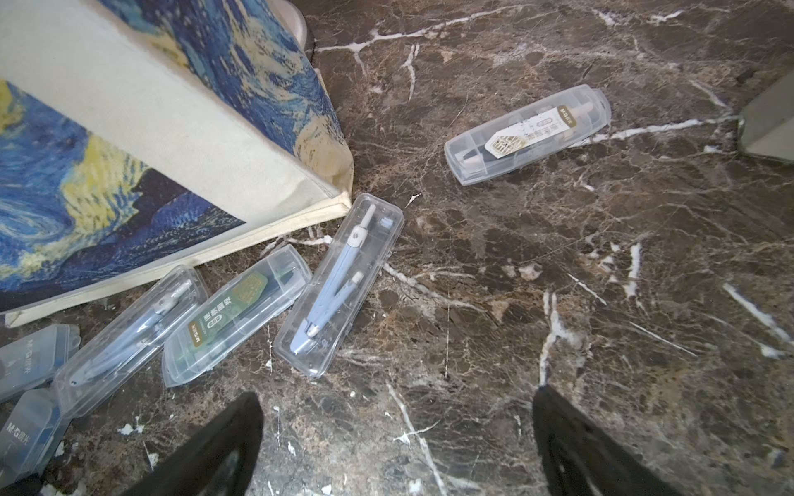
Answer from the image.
Which side of the marble is its near side to the gripper, right or left, as the camera sees it?
Left.
If the camera turned toward the marble and badly overshot, from which edge of the view would the marble leave, right or left?
Left.
